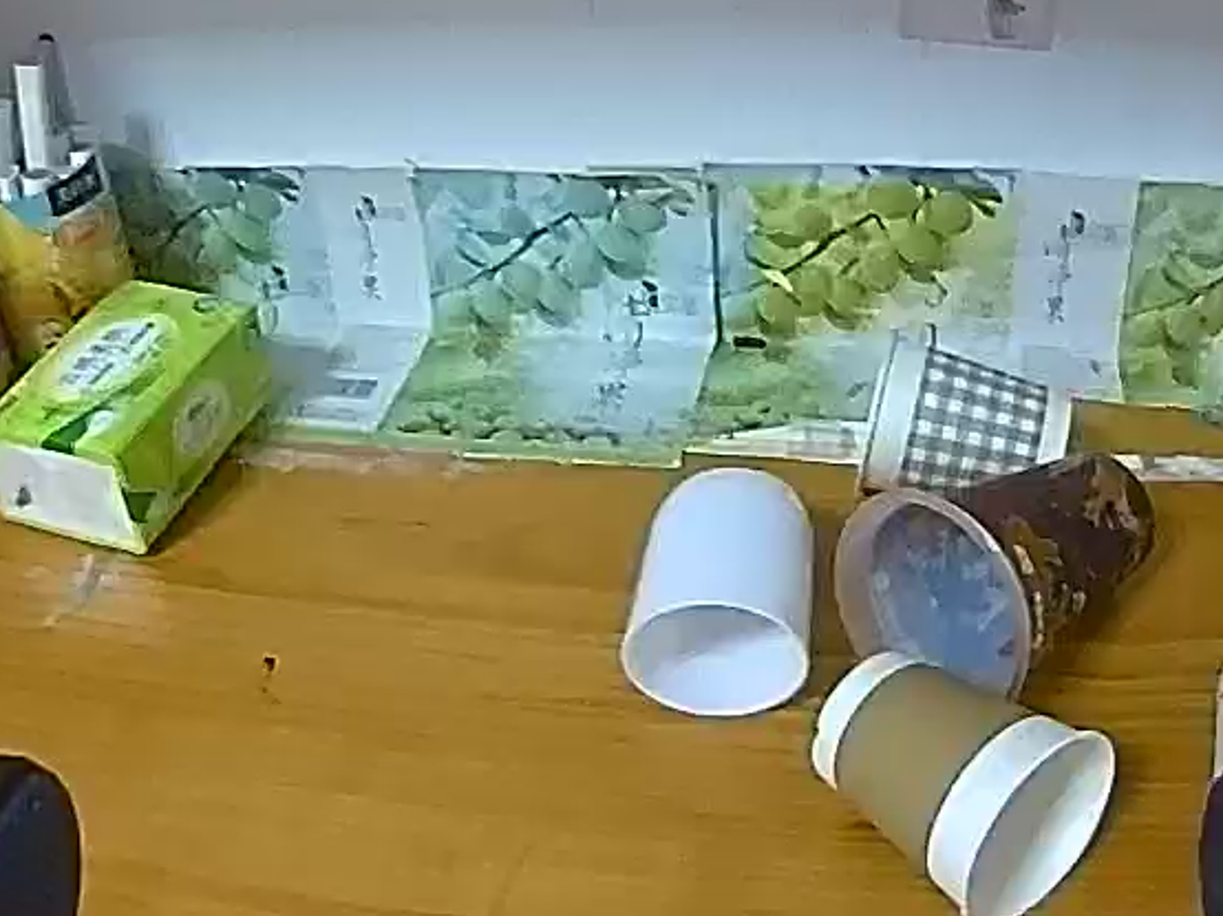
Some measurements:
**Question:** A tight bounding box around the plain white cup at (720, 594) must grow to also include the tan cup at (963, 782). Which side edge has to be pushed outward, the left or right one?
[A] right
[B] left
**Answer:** [A]

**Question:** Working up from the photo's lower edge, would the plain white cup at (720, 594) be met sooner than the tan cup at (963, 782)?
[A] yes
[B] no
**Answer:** [B]

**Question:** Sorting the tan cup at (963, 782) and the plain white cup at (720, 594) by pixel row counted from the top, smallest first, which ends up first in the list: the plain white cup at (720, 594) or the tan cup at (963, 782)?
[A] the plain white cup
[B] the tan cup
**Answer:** [A]

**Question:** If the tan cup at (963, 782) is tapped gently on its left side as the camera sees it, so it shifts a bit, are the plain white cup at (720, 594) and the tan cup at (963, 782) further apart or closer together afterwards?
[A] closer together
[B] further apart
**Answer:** [B]

